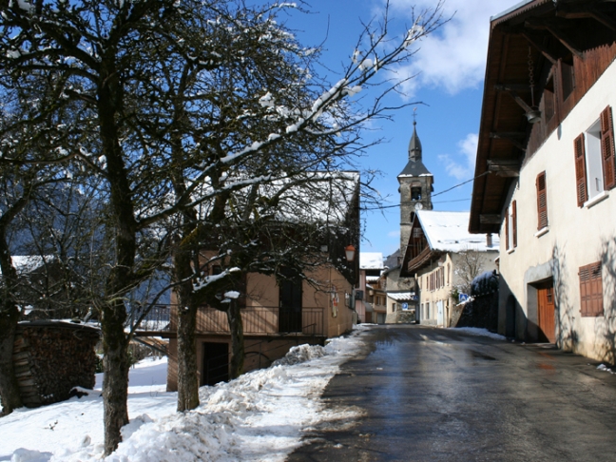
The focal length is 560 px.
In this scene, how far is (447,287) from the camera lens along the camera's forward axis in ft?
130

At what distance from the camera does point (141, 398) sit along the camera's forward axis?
1484 cm

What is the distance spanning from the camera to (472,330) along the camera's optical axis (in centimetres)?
2697

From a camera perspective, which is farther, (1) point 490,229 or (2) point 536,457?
(1) point 490,229

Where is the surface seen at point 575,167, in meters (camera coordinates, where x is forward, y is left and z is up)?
(12.98, -6.19, 1.46)

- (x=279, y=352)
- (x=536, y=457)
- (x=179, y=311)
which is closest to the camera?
(x=536, y=457)

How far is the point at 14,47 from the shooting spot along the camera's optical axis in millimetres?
4981

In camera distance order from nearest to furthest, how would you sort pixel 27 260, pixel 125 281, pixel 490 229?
pixel 125 281 < pixel 27 260 < pixel 490 229

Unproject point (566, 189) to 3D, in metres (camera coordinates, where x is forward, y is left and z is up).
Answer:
(13.80, -6.35, 1.02)

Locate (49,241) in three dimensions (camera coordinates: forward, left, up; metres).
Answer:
(13.23, 6.09, -0.26)

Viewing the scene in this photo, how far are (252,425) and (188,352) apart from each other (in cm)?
407

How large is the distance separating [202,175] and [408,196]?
235ft

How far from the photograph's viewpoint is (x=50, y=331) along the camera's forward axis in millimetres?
15258

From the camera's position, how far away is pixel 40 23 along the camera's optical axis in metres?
4.74

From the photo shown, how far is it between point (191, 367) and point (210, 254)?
10.7m

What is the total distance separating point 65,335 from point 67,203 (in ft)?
15.8

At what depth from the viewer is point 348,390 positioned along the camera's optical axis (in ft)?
26.1

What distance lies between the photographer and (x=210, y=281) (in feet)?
30.0

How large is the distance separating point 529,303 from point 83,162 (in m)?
15.3

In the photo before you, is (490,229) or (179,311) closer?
(179,311)

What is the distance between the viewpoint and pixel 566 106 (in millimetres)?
13687

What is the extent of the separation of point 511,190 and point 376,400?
1499 cm

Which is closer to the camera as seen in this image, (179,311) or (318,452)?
(318,452)
